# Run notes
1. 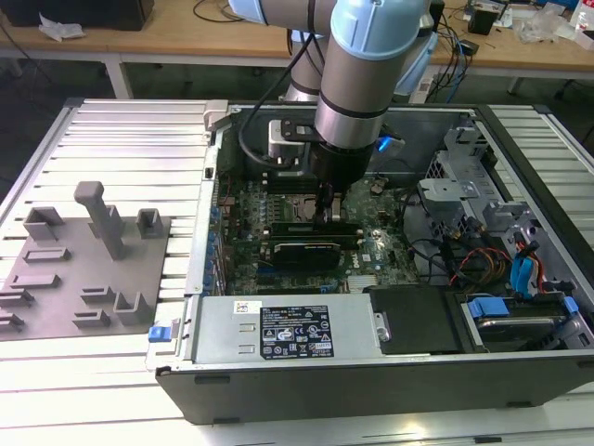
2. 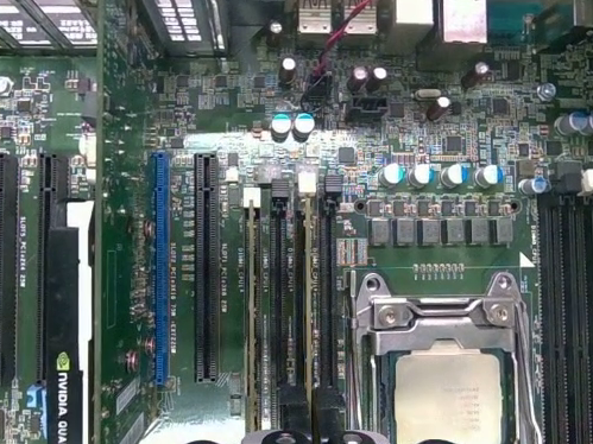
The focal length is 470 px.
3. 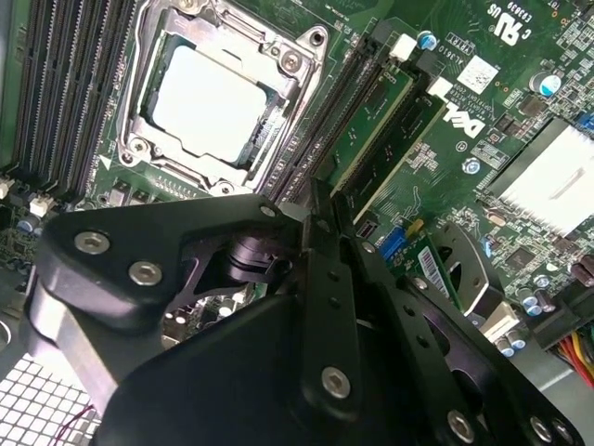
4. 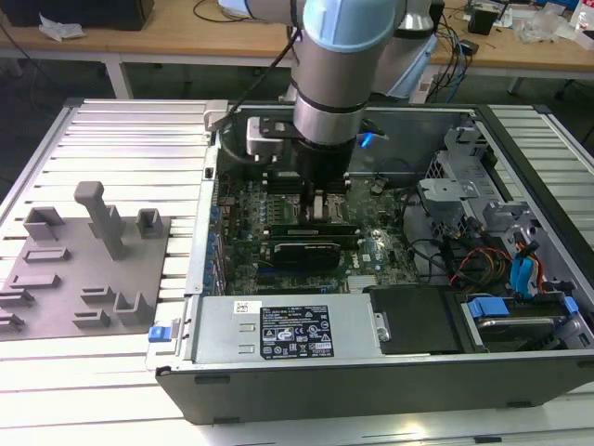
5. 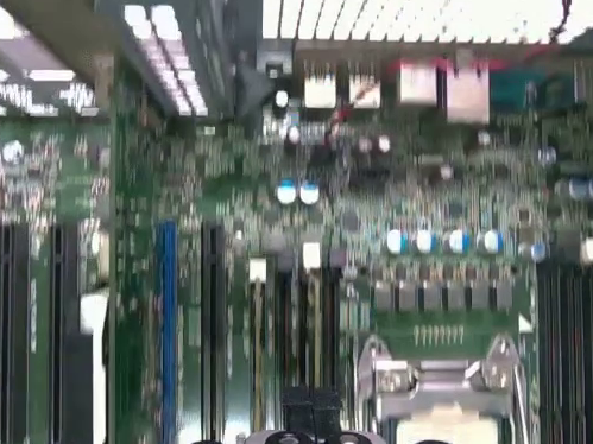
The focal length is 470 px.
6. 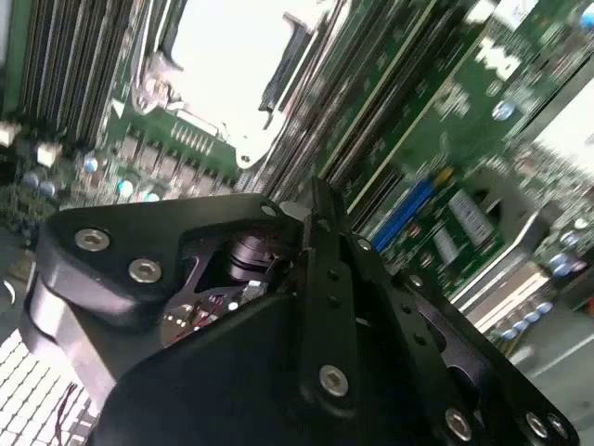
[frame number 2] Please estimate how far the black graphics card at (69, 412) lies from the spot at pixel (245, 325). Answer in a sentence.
The segment joining the black graphics card at (69, 412) and the spot at pixel (245, 325) has a length of 8.0 centimeters.
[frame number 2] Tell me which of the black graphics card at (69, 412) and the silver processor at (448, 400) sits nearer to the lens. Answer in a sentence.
Between the silver processor at (448, 400) and the black graphics card at (69, 412), the nearer to the camera turns out to be the black graphics card.
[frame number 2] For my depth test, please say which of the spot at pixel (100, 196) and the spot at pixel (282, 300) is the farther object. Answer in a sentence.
Comparing how far the spot at pixel (100, 196) and the spot at pixel (282, 300) are from the camera, the farther is the spot at pixel (282, 300).
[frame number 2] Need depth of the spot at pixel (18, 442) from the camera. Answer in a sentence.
The distance from the camera to the spot at pixel (18, 442) comes out to 18.1 centimeters.
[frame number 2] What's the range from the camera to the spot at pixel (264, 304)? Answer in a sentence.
Seen from the camera, the spot at pixel (264, 304) lies at a depth of 19.0 centimeters.
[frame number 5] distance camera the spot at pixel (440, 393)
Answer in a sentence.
The camera sees the spot at pixel (440, 393) at a depth of 19.4 centimeters.
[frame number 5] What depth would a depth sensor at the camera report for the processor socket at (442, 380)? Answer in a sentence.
The distance from the camera to the processor socket at (442, 380) is 19.4 centimeters.
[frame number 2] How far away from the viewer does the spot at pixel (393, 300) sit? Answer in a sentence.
The spot at pixel (393, 300) lies at roughly 19.2 centimeters from the camera.
